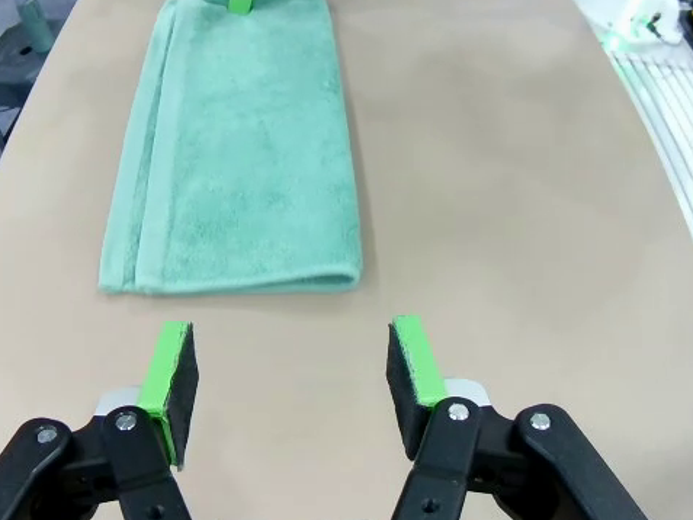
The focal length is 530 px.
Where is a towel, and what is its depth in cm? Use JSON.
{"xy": [237, 199], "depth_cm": 38.5}
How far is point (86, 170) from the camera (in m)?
0.41
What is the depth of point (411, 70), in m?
0.47
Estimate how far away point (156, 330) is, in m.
0.33
